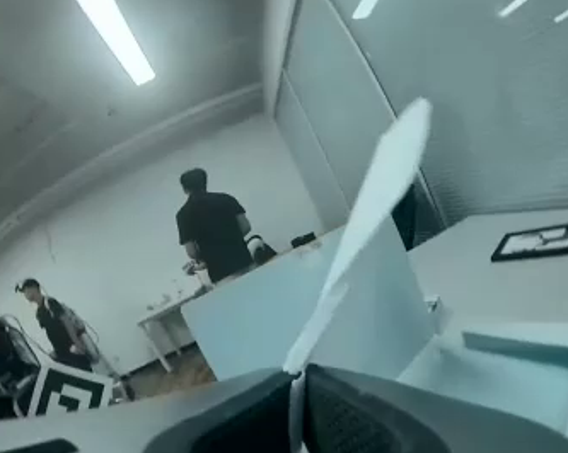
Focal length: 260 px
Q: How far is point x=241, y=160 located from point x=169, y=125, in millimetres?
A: Approximately 1001 mm.
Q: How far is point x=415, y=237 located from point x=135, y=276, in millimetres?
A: Approximately 3318 mm.
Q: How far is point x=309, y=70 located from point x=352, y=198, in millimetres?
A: Approximately 1055 mm.
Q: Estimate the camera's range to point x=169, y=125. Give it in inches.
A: Approximately 114.7 in.
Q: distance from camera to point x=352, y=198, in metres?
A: Approximately 2.077 m.
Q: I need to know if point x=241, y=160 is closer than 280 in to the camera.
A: Yes.
